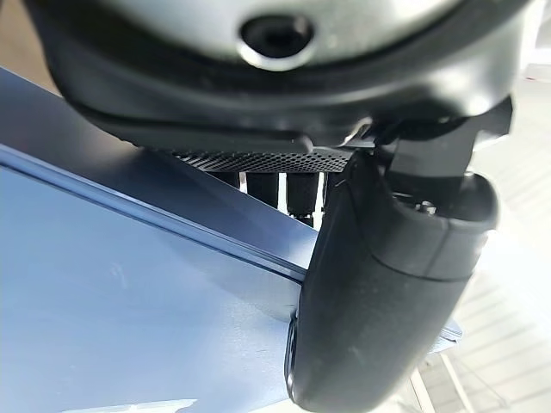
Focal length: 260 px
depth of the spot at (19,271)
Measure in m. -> Roughly 0.079 meters
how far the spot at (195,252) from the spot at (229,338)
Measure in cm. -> Roughly 5.9 centimeters
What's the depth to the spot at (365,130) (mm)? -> Roughly 60 millimeters
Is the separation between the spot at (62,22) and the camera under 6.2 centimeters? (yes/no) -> Yes
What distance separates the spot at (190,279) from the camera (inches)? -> Roughly 3.6 inches
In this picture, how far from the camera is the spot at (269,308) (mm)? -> Roughly 101 millimeters
